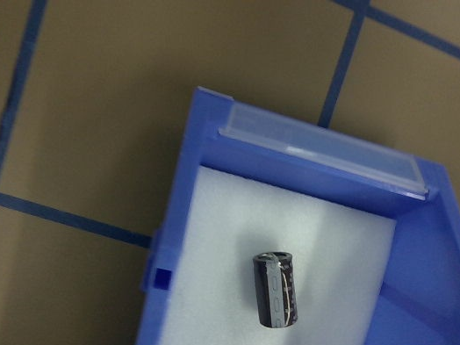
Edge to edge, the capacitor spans 0.028 m.
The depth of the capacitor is 0.300 m.
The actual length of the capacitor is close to 0.056 m.
